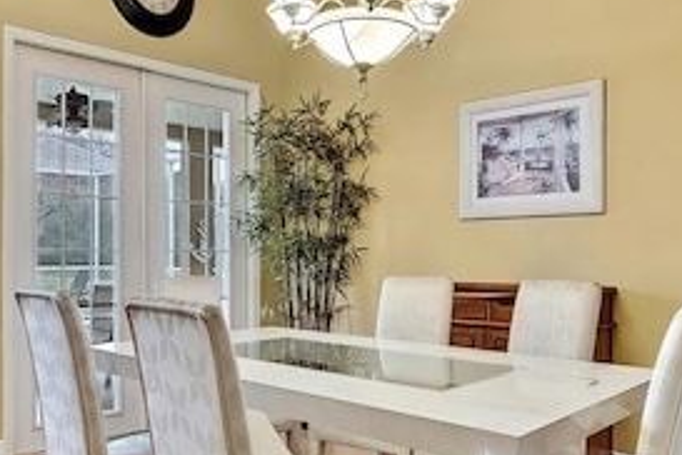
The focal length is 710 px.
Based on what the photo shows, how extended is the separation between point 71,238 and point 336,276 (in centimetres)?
167

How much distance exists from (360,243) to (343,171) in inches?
19.5

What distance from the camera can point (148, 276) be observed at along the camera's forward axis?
4359 mm

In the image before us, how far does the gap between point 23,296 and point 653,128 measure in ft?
9.76

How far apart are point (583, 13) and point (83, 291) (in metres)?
3.15

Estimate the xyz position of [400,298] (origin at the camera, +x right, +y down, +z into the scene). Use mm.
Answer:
(264, 341, 3354)

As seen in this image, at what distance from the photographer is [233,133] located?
4996 millimetres

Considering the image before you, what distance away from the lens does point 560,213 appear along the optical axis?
3850 mm

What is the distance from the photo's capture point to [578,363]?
243 cm

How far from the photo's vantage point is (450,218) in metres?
4.28

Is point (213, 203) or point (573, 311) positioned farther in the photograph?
point (213, 203)

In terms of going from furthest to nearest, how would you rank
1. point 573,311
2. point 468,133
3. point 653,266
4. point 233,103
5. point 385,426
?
1. point 233,103
2. point 468,133
3. point 653,266
4. point 573,311
5. point 385,426

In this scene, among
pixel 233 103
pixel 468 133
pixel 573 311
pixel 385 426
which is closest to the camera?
pixel 385 426

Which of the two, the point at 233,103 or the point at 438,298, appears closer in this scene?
the point at 438,298

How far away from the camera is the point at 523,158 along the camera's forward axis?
3996mm

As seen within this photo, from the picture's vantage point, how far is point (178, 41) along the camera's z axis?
15.0 feet

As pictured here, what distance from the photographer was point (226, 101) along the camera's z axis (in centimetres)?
493

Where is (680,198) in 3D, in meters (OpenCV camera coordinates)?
(1.58, -0.13, 3.52)

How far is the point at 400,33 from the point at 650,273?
6.22ft

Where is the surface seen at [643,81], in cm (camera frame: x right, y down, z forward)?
(145, -70, 364)

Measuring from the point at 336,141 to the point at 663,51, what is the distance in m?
1.97

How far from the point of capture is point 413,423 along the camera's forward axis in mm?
1658

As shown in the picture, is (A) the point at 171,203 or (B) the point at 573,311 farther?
(A) the point at 171,203
